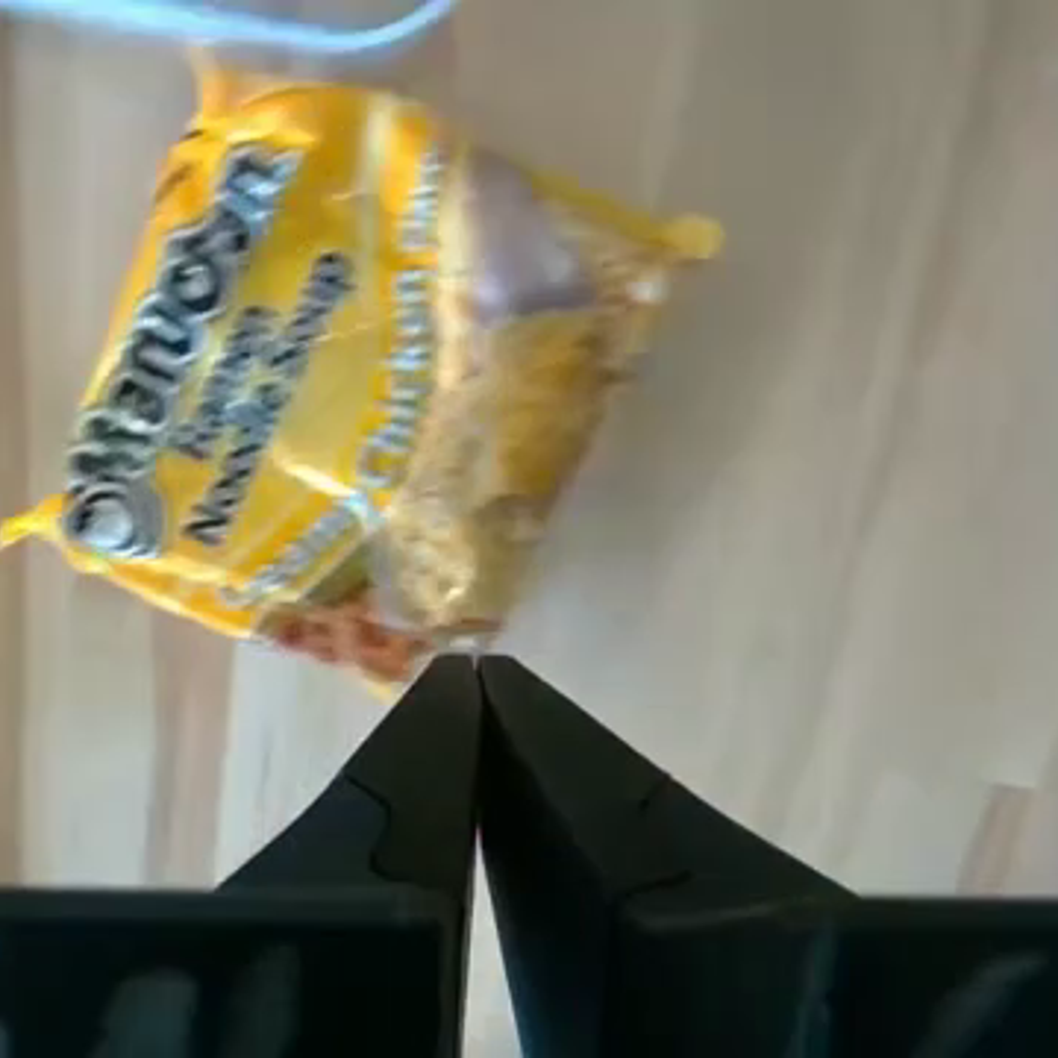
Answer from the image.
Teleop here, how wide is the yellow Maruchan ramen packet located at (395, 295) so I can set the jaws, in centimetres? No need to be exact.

Approximately 10 cm.

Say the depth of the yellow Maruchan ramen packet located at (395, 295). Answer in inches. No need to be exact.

Approximately 8 in.

